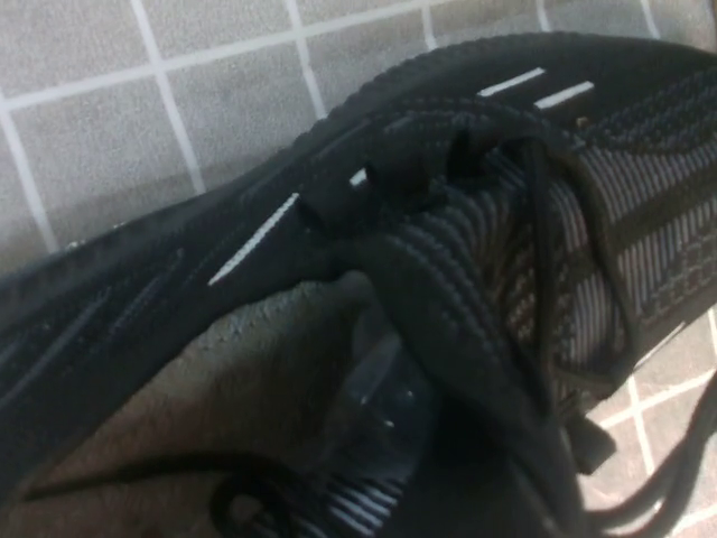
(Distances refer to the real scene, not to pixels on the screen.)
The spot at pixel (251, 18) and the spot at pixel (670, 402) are 18.6 centimetres apart.
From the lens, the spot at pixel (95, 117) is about 17.2 centimetres away.
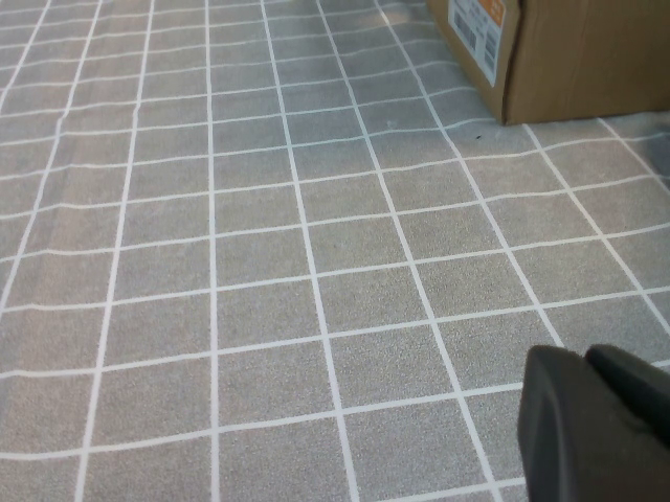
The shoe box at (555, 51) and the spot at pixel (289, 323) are 21.9 centimetres apart.
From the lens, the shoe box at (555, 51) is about 36.1 centimetres away.
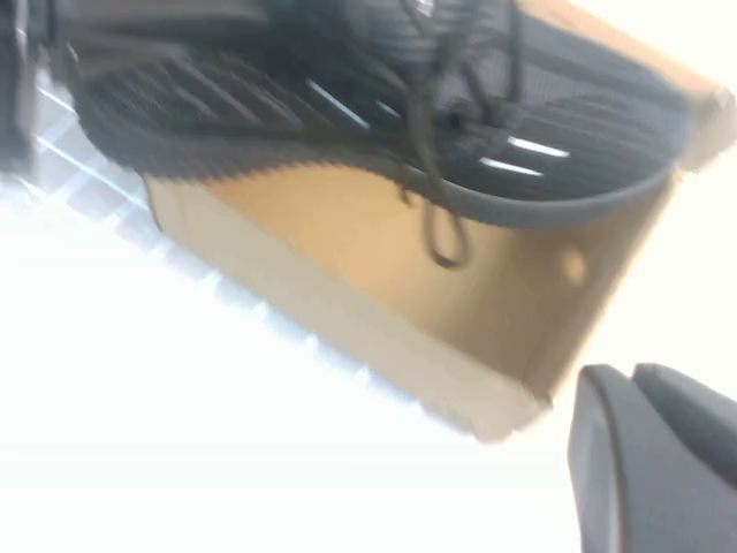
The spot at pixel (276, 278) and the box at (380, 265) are 10.1 centimetres apart.
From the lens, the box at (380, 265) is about 55.8 centimetres away.
